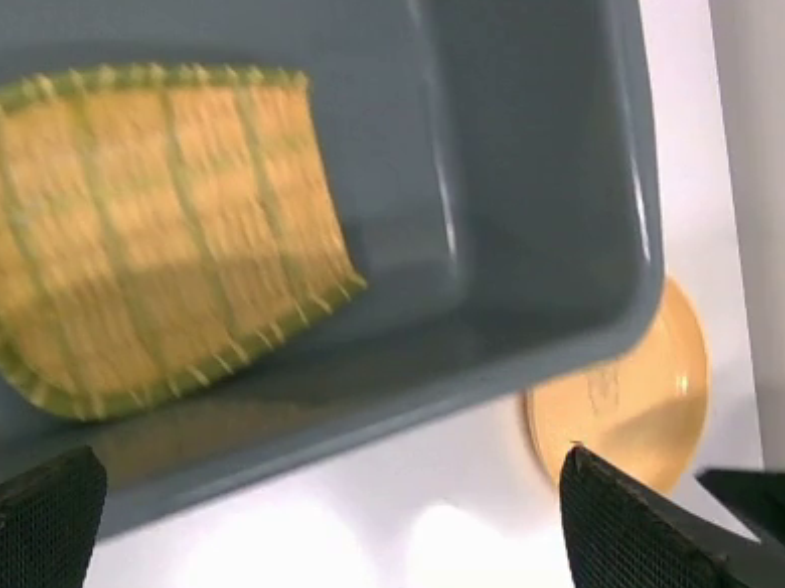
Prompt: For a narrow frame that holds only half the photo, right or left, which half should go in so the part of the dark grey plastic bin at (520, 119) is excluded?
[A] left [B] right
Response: A

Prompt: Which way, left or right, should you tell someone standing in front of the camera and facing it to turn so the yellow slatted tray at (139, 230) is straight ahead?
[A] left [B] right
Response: B

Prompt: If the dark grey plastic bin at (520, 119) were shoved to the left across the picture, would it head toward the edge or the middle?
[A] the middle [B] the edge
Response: A

